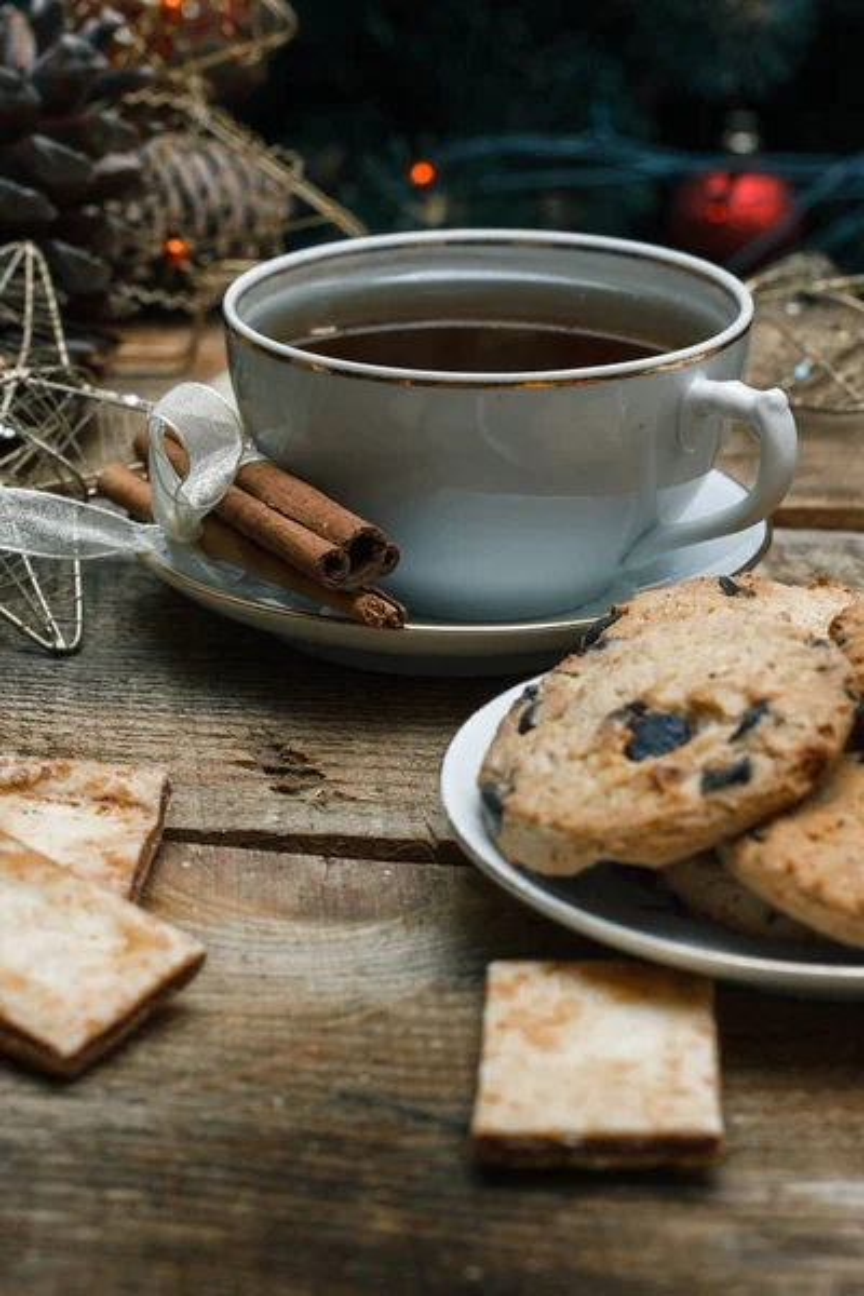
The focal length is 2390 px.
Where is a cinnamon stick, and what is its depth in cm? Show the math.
Location: (255, 556)
Endpoints: (98, 478), (400, 627)
Apparent size = √((400 − 98)² + (627 − 478)²) = 337 px
True size ≈ 7.4 cm
Distance = focal length × true size / apparent size = 2390 × 7.4 / 337 = 52.5 cm
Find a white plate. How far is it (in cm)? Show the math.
Location: (450, 638)
Endpoints: (165, 582), (765, 551)
Apparent size = √((765 − 165)² + (582 − 551)²) = 601 px
True size ≈ 12.9 cm
Distance = focal length × true size / apparent size = 2390 × 12.9 / 601 = 51.3 cm
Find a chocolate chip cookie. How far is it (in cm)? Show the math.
Location: (666, 733)
Endpoints: (489, 819), (839, 651)
Apparent size = √((839 − 489)² + (819 − 651)²) = 388 px
True size ≈ 7.0 cm
Distance = focal length × true size / apparent size = 2390 × 7.0 / 388 = 43.1 cm
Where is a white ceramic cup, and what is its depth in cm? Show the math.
Location: (510, 437)
Endpoints: (234, 368), (791, 454)
Apparent size = √((791 − 234)² + (454 − 368)²) = 564 px
True size ≈ 12.2 cm
Distance = focal length × true size / apparent size = 2390 × 12.2 / 564 = 51.7 cm
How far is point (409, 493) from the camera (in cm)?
51.3
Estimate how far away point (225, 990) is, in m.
0.434
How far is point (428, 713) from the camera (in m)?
0.514
